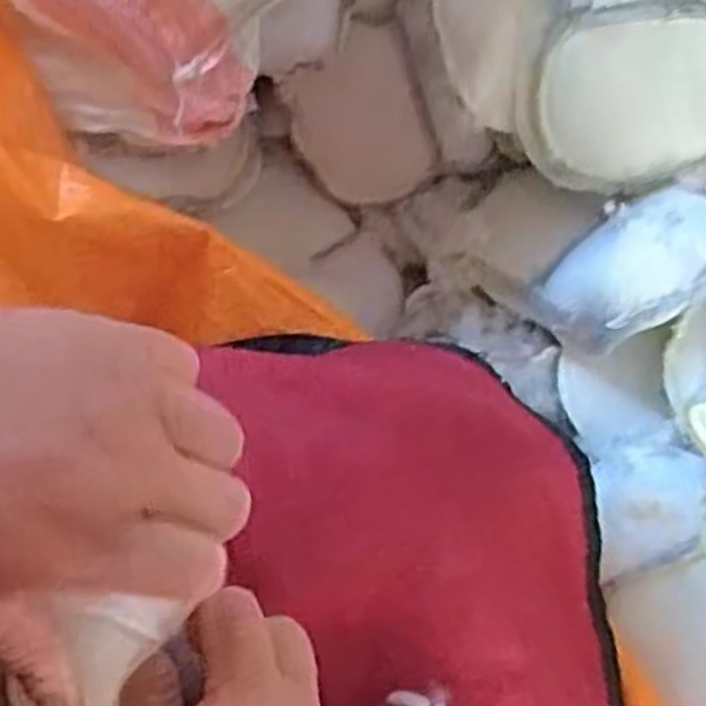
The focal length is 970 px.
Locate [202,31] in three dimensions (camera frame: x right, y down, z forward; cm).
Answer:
(-8.2, -17.6, 52.7)

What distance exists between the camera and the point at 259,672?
0.307 m

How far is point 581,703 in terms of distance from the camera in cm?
46.1

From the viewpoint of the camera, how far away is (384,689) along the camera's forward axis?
0.437 metres

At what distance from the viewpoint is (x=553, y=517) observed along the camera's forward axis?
0.472 metres

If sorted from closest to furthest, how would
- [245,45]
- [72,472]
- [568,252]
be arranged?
[72,472] < [245,45] < [568,252]

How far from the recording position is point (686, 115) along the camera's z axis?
1.925 ft

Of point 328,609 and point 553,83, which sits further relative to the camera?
point 553,83

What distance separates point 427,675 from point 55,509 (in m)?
0.232

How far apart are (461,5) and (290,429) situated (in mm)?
296

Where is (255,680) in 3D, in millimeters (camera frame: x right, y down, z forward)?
(-31, 103, 304)

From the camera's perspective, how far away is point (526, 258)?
64.9 cm

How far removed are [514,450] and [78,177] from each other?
294 millimetres

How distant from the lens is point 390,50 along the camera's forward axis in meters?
0.673

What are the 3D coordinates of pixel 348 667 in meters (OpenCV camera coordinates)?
(-0.002, 0.140, 0.432)

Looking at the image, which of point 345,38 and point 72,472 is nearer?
point 72,472

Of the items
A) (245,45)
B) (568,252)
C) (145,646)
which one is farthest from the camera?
(568,252)

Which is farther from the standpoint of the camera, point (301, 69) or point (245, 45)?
point (301, 69)

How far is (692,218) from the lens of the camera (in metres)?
0.595

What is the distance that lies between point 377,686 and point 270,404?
0.135 metres

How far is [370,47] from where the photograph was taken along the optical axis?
672mm

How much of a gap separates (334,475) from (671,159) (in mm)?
312

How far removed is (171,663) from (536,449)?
8.90 inches
